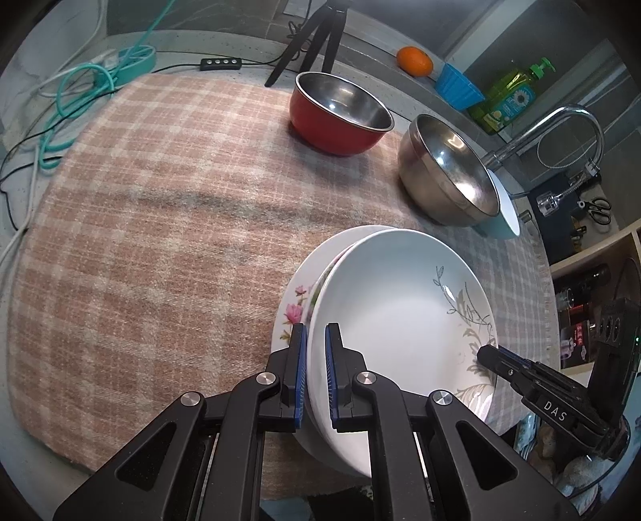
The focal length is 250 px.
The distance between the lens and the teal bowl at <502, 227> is 26.2 centimetres.
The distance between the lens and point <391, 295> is 17.5 centimetres.
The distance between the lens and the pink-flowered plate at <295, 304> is 14.8 centimetres.
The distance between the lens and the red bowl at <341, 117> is 17.9 centimetres.
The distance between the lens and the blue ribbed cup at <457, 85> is 33.0 centimetres.
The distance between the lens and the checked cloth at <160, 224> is 15.7 centimetres.
